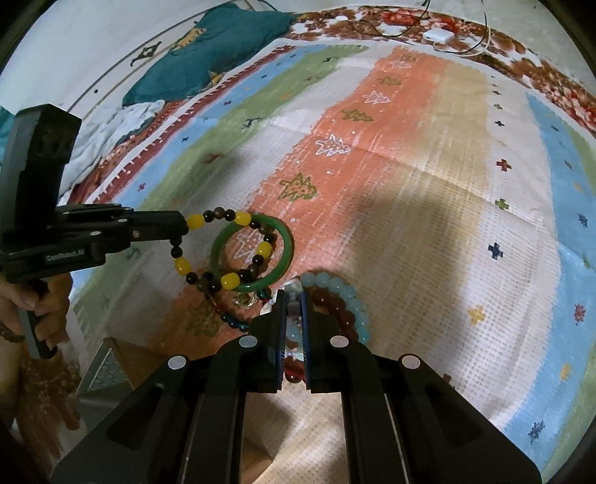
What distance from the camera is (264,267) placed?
0.621ft

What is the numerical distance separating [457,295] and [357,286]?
0.08 metres

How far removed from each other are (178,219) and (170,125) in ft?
1.36

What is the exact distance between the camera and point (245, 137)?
0.28 metres

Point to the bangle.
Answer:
(224,242)

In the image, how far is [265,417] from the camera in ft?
0.44

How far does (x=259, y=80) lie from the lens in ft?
1.29

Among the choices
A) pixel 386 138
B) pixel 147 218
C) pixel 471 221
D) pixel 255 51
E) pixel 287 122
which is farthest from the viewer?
pixel 255 51

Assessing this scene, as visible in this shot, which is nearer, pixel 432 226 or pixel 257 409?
pixel 257 409

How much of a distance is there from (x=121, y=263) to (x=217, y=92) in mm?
431

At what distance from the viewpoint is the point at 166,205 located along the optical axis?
0.875 ft

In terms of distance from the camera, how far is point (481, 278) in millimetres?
135

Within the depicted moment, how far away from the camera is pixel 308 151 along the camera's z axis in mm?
241

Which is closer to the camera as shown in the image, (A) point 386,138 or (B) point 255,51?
(A) point 386,138

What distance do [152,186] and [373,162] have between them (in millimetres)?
321

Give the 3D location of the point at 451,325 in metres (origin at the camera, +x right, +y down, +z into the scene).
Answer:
(0.111, 0.058, 0.129)

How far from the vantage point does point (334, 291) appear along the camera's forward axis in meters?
0.16

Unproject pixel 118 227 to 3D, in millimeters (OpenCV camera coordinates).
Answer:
(-109, -10, 108)
